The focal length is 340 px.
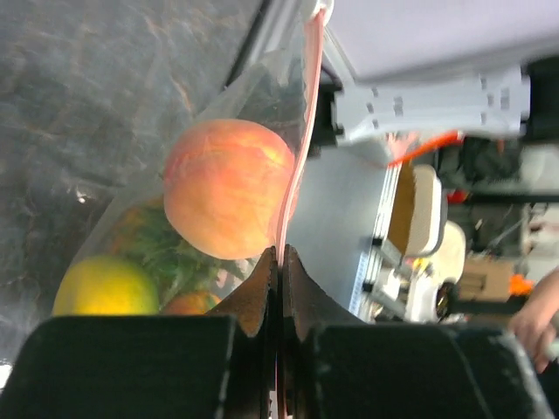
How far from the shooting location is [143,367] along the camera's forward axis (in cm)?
3.1

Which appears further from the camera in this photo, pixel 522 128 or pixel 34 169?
pixel 522 128

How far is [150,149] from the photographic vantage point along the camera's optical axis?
1.212ft

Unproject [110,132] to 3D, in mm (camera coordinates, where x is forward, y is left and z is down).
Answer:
(334, 171, -77)

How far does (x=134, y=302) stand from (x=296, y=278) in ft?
0.49

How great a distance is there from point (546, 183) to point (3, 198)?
12.903 feet

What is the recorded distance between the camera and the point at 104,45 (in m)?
0.33

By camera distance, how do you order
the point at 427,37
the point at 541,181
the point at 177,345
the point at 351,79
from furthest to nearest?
the point at 541,181 > the point at 351,79 > the point at 427,37 > the point at 177,345

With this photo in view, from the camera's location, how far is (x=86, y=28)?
1.031 feet

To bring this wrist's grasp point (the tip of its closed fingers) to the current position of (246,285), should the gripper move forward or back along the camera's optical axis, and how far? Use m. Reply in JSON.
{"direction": "back", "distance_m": 0.051}

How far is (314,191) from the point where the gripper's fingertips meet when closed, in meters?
0.48

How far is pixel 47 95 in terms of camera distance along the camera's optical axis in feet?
0.95

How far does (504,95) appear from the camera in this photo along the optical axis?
344mm

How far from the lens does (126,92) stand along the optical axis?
346mm

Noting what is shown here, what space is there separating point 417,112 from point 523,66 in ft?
0.38

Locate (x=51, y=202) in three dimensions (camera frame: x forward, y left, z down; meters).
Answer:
(0.295, 0.202, -0.007)

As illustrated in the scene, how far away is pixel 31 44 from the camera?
0.28 metres

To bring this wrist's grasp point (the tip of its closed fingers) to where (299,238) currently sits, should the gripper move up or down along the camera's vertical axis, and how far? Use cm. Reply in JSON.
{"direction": "down", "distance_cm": 2.9}

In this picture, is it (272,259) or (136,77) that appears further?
(136,77)

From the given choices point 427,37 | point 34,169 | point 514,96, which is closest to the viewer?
point 34,169

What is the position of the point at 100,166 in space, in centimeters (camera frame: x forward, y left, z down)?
(32.6, 17.7, -4.3)

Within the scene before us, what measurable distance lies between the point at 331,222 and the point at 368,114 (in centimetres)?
33.3

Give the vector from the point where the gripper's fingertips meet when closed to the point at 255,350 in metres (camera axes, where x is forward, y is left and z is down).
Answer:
(-0.104, 0.002, 0.000)

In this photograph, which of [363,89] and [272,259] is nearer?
[272,259]

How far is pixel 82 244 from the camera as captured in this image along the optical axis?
315 millimetres

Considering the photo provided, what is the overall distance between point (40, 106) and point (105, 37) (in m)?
0.10

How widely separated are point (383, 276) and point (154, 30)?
74.8cm
